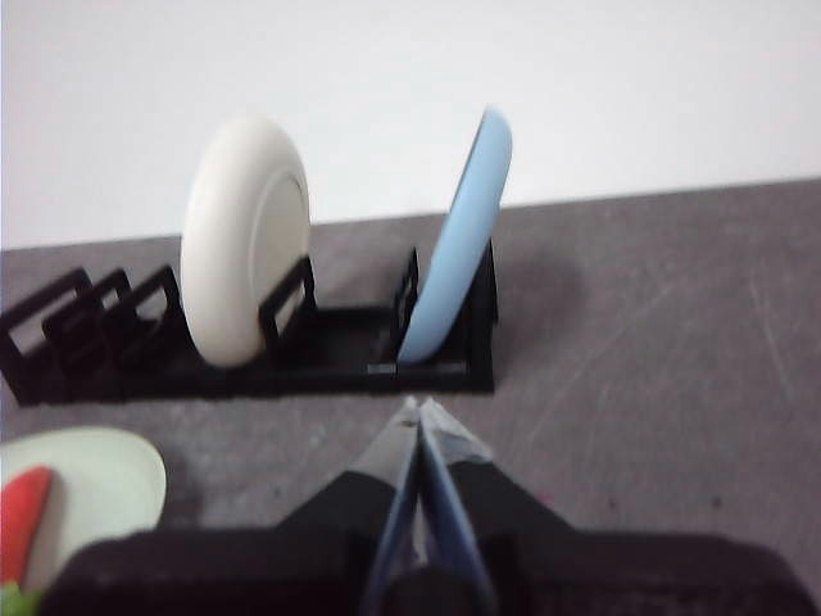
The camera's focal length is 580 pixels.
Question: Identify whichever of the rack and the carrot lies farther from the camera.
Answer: The rack, by depth.

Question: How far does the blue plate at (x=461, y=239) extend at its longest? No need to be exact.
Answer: About 170mm, I think.

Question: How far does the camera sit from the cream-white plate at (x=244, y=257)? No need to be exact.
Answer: Maybe 388mm.

